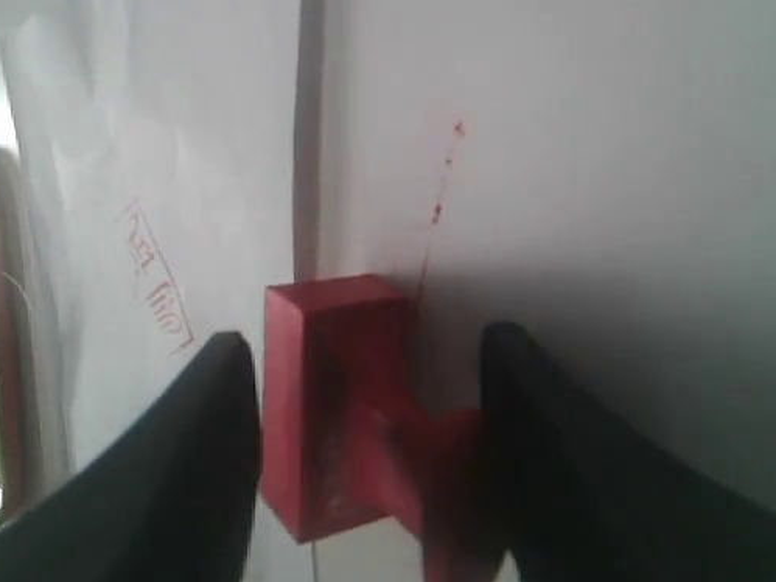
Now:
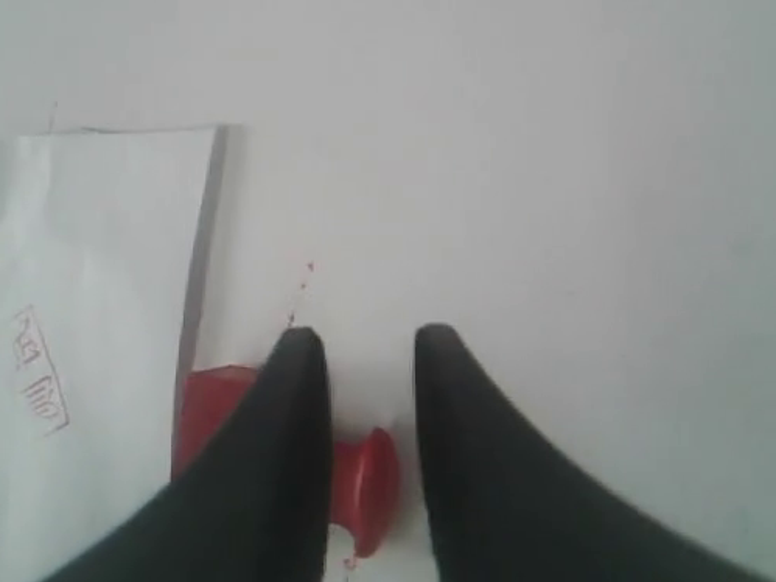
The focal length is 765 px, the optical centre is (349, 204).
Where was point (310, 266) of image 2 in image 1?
[457, 129]
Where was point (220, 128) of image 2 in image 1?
out of view
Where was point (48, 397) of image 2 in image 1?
[170, 308]
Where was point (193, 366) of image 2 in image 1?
[316, 272]
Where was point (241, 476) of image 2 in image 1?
on the gripper
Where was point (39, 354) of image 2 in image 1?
[154, 257]
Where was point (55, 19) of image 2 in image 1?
out of view
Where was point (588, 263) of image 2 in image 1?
out of view
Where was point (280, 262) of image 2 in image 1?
[417, 124]
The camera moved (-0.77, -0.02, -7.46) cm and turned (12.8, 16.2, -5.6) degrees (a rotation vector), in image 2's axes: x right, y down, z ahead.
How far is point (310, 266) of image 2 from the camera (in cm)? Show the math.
Match in image 1: (457, 129)
Lens distortion: small
With the camera's turn undone = (457, 129) rotated by (-12.8, -16.2, 5.6) degrees = (237, 302)
Disparity in x = 237 - 310 = -73 px
Pixels from centre = 237 - 349 = -112 px
Depth = (focal length * move right - pixels from centre * move ahead) / disparity = (765 * (-0.77) - (-112) * (-7.46)) / (-73) = (-589.05 - 835.52) / (-73) = -1424.57 / (-73) = 19.5 cm
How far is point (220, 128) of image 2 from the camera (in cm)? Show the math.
Match in image 1: out of view, so can't triangulate
Estimated depth ≈ 22.2 cm
